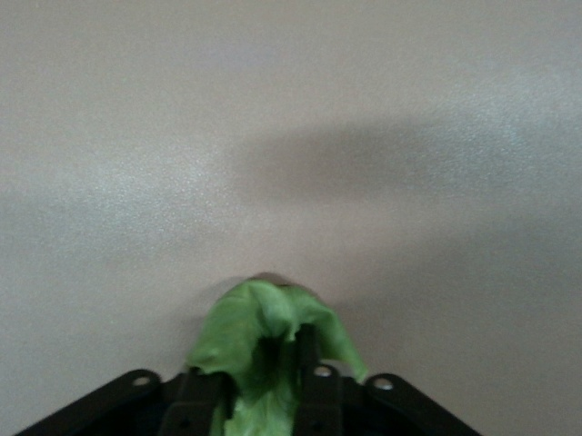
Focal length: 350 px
How far away does the lettuce seen at x=264, y=341 sit from the point where this was shot? Round it.
about 14 centimeters
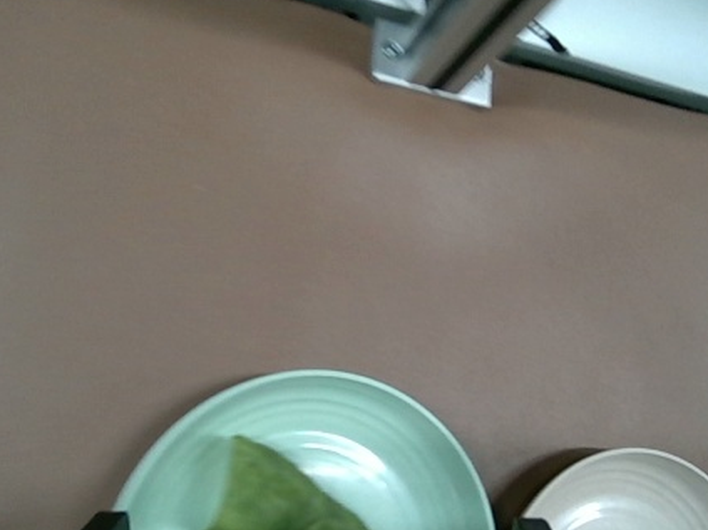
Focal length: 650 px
How far away does the spot at pixel x=230, y=229 sit from the point where this was shot? Round it.
about 36 centimeters
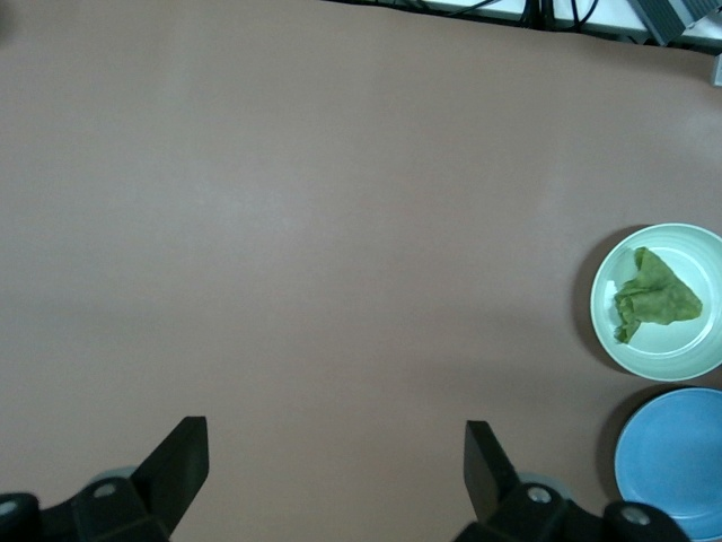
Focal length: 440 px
How far away does the lettuce seen at x=652, y=294 sit from the point where this was shot? Round it.
about 55 centimeters
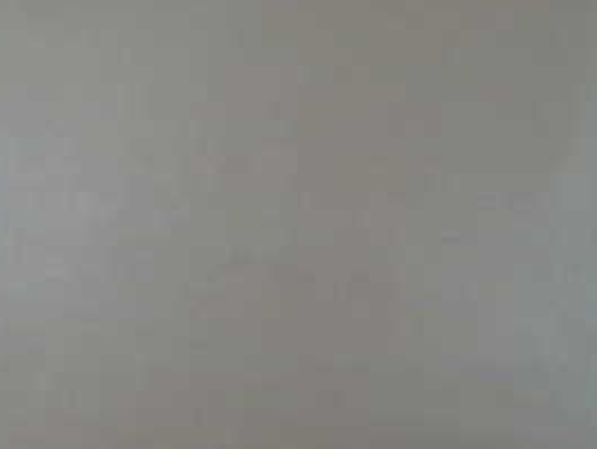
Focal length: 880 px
How far away does the spot at pixel x=411, y=170 sit from the point where this was shot? Round it.
about 63 centimeters
